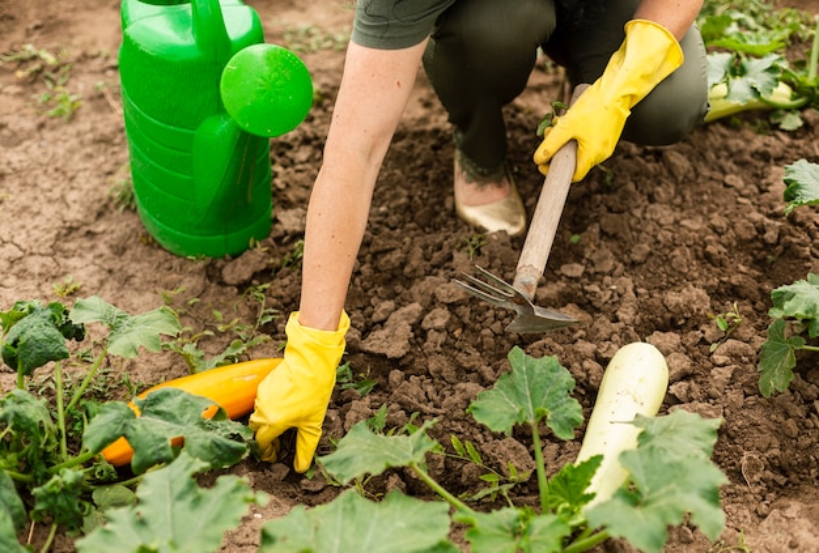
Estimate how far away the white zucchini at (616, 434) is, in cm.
217.8
